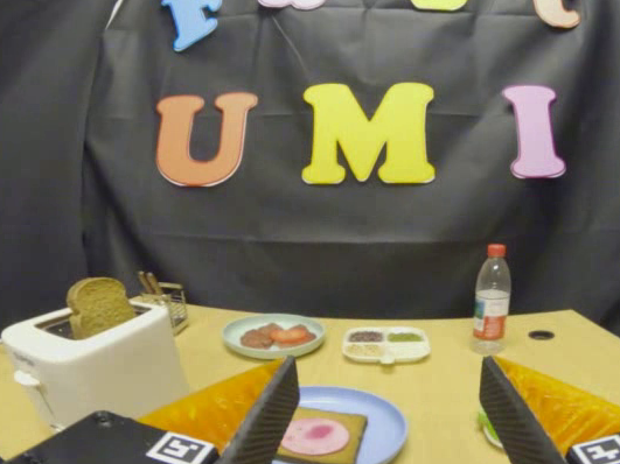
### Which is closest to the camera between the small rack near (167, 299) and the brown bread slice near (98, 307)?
The brown bread slice.

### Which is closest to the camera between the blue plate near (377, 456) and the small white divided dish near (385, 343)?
The blue plate.

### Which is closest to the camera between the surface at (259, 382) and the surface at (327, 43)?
The surface at (259, 382).

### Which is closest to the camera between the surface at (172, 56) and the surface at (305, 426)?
The surface at (305, 426).

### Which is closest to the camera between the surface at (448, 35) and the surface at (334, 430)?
The surface at (334, 430).

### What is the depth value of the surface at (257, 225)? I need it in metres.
1.032 meters.

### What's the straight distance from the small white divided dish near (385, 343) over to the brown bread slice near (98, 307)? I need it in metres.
0.512 meters.

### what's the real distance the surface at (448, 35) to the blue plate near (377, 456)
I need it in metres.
1.145 meters.

